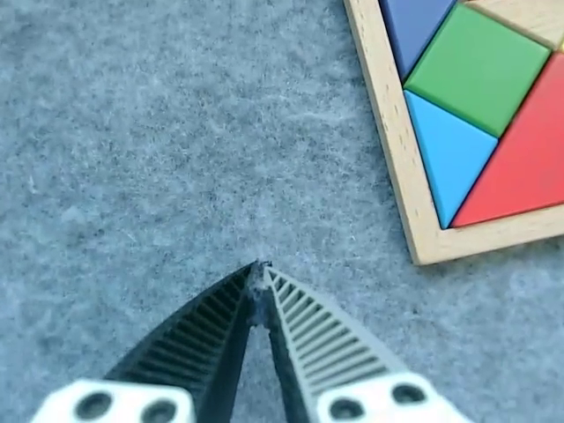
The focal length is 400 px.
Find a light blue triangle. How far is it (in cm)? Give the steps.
Position in the image: (455, 149)
Edge pixels: (423, 160), (497, 140)
Size in pixels = sqrt((497 - 423)^2 + (160 - 140)^2) = 77 px
True size: about 2.4 cm
Depth = focal length * true size / size in pixels = 400 * 2.4 / 77 = 12.5 cm
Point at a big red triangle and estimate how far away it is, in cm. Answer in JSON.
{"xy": [522, 180], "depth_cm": 12.7}
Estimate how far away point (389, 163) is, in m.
0.13
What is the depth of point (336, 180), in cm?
14.0
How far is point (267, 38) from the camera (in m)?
0.15
